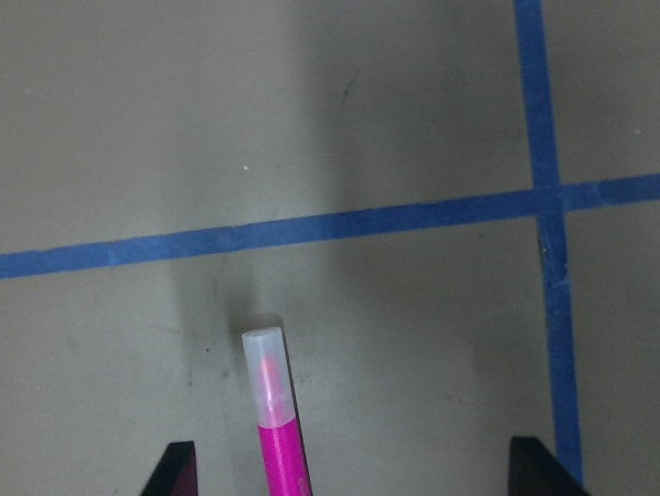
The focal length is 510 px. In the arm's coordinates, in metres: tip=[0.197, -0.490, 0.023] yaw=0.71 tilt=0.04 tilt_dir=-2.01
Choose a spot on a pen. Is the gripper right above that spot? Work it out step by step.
Pen: at (281, 441)
Spot straight below the gripper: (346, 408)
Gap right in the picture ≈ -0.025 m
Gap up in the picture ≈ -0.012 m
Picture right, in the arm's axes = (cos(yaw), sin(yaw)) = (cos(0.71), sin(0.71)) = (0.758, 0.652)
Picture up, in the arm's axes = (-sin(yaw), cos(yaw)) = (-0.652, 0.758)
Move = gap right · picture right + gap up · picture up = -0.025 · (0.758, 0.652) + (-0.012) · (-0.652, 0.758) = (-0.011, -0.025) m
Target = tip + move = (0.197, -0.490) + (-0.011, -0.025) = (0.186, -0.515) m
Length of the move = √((-0.011)² + (-0.025)²) = 0.027 m
Lined up (within 0.02 m)? 0.027 ≥ 0.02, so no
